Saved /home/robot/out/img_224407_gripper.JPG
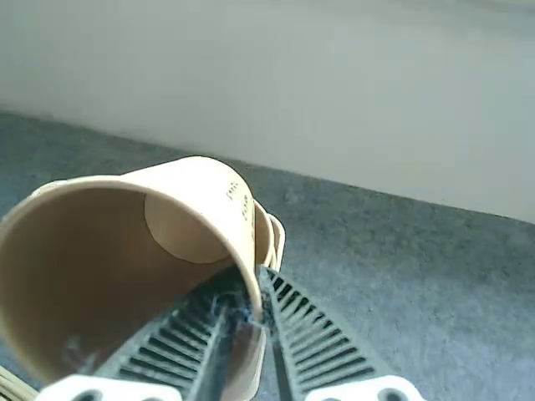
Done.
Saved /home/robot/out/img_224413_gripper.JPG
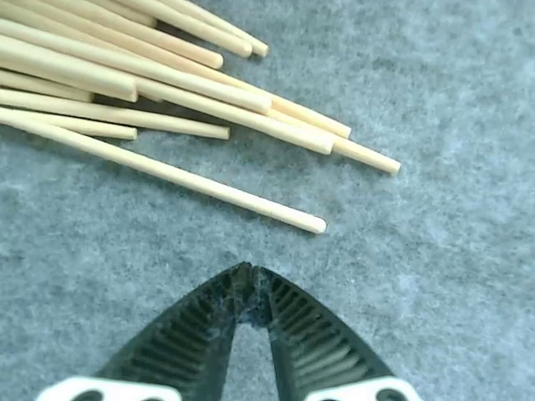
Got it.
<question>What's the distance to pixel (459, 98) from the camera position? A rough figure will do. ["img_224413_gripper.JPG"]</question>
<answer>About 15 centimeters.</answer>
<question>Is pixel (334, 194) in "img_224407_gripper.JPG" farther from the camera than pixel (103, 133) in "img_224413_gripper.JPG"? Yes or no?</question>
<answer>Yes.</answer>
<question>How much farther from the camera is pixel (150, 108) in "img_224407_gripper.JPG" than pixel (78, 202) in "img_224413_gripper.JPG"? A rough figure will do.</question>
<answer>31 centimeters.</answer>
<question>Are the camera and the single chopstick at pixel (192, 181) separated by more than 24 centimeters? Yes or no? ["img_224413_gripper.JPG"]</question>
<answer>No.</answer>
